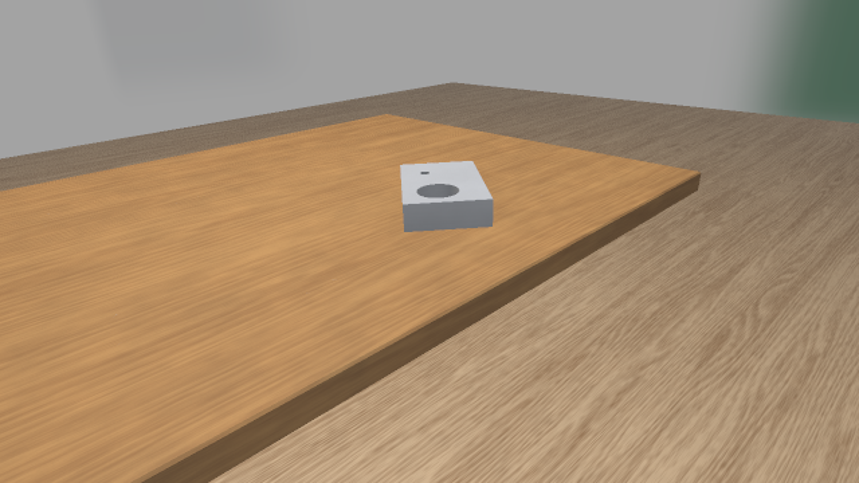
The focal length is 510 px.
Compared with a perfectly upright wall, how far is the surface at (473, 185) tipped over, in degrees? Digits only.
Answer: 90
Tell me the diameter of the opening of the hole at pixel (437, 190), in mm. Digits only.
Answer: 50
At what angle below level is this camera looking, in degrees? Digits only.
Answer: 25
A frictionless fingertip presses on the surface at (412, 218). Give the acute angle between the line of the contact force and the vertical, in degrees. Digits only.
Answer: 90
